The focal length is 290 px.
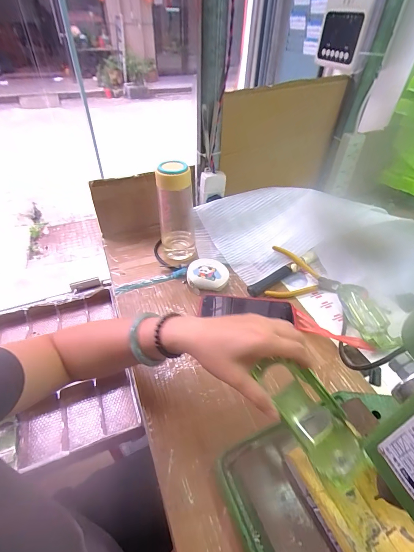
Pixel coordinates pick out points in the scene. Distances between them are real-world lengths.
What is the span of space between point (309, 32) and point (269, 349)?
1076mm

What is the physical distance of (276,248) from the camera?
1.956ft

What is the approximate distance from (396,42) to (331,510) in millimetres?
1032

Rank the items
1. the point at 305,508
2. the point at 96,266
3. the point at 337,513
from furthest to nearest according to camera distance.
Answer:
1. the point at 96,266
2. the point at 305,508
3. the point at 337,513

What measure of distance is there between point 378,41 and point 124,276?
0.71 m

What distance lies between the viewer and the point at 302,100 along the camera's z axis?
0.67 meters

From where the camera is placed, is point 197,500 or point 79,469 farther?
point 79,469

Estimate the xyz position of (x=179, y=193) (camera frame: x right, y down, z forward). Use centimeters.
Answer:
(-5.5, -16.5, 57.6)

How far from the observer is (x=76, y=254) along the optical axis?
2011 mm

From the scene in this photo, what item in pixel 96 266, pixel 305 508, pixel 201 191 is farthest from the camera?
pixel 96 266

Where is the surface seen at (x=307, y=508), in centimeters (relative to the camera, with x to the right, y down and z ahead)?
(9.8, 22.9, 28.5)

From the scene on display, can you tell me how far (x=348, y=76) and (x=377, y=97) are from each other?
333mm

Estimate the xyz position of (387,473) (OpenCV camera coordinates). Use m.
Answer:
(0.114, 0.125, 0.183)

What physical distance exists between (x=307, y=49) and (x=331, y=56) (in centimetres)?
18.5

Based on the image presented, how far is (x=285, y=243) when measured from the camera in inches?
23.89

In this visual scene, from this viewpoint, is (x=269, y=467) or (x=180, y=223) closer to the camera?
(x=269, y=467)

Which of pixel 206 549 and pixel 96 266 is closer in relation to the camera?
pixel 206 549

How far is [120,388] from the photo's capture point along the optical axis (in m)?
0.73

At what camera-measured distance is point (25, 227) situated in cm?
238.8

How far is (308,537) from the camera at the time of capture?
0.27 m

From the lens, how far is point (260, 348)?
28.1cm

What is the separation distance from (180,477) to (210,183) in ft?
1.76

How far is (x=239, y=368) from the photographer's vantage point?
281mm
